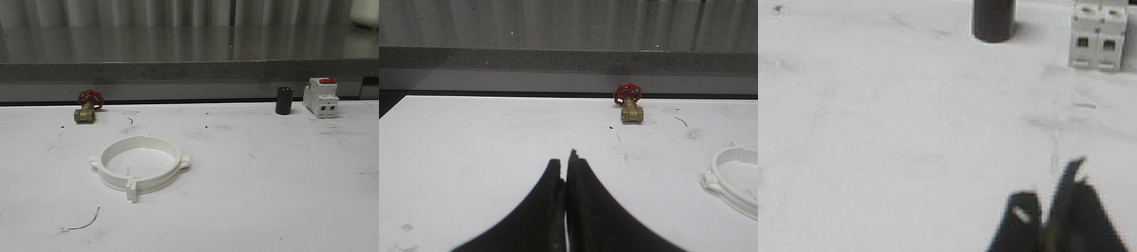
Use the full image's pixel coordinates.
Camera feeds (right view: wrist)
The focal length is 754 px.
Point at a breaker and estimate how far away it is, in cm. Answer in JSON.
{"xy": [1100, 8], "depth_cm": 49.3}
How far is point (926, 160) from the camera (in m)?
0.43
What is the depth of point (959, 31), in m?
0.54
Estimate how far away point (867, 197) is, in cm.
40.0
